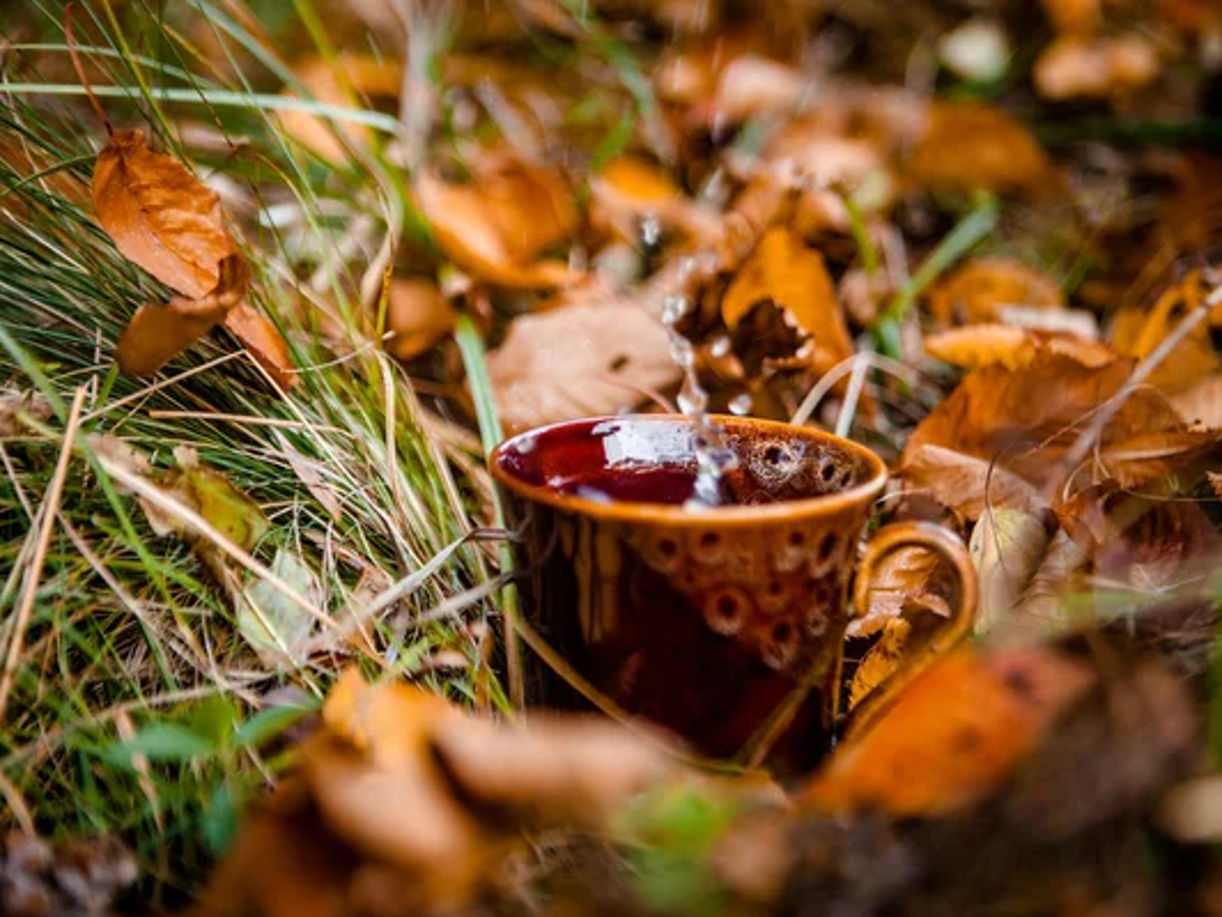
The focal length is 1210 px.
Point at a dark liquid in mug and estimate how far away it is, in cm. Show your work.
Location: (674, 465)
Edges: (499, 460), (862, 474)
Span in pixels = √((862 - 499)² + (474 - 460)²) = 363 px
True span ≈ 8.1 cm
Depth = focal length × true span / span in pixels = 1210 × 8.1 / 363 = 27.0 cm
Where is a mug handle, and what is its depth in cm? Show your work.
Location: (940, 637)
Edges: (867, 729), (936, 525)
Span in pixels = √((936 - 867)² + (729 - 525)²) = 215 px
True span ≈ 4.3 cm
Depth = focal length × true span / span in pixels = 1210 × 4.3 / 215 = 24.2 cm
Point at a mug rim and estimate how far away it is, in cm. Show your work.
Location: (704, 513)
Edges: (492, 476), (887, 481)
Span in pixels = √((887 - 492)² + (481 - 476)²) = 395 px
True span ≈ 7.3 cm
Depth = focal length × true span / span in pixels = 1210 × 7.3 / 395 = 22.4 cm
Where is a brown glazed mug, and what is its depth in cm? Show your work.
Location: (701, 573)
Edges: (508, 522), (958, 642)
Span in pixels = √((958 - 508)² + (642 - 522)²) = 466 px
True span ≈ 9.0 cm
Depth = focal length × true span / span in pixels = 1210 × 9.0 / 466 = 23.4 cm
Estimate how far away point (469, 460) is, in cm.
34.4
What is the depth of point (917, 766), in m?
0.195
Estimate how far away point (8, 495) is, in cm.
25.7
